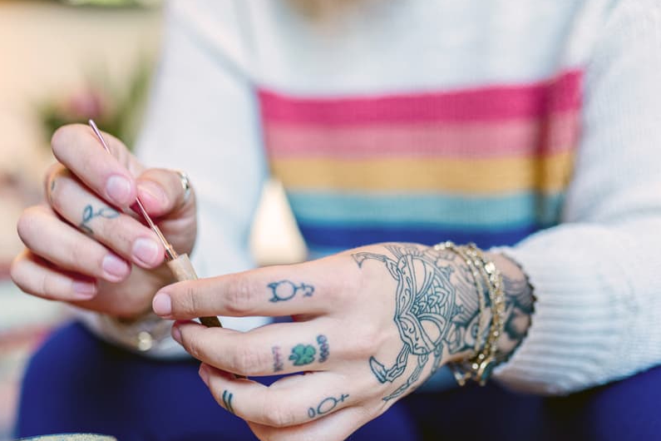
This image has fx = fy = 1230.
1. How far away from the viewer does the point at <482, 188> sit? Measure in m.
0.814 m
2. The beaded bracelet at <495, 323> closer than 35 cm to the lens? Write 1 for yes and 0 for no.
0
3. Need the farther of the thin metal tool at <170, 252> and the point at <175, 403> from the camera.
The point at <175, 403>
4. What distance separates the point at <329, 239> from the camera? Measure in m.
0.891 m
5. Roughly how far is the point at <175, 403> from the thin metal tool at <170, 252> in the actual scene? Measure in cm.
19.7 cm
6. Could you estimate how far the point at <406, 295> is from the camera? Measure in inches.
23.0 in
